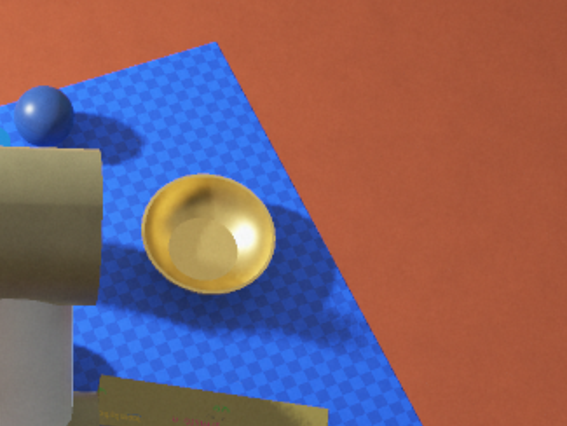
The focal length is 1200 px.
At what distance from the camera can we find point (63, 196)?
538mm

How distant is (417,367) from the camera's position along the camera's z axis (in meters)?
2.027

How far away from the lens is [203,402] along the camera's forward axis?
99.2 cm

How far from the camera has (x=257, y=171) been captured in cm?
115.8

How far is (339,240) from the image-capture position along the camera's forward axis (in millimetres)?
2115
